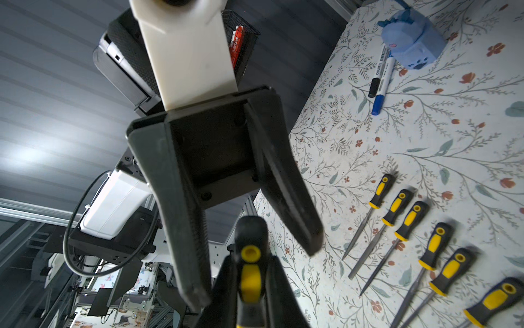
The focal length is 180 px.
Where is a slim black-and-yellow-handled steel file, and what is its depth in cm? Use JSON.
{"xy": [386, 182], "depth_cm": 31.5}
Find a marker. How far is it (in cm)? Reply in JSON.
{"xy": [386, 81], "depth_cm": 38.1}
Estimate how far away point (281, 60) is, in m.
0.63
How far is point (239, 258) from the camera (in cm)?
7.9
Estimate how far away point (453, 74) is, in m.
0.29
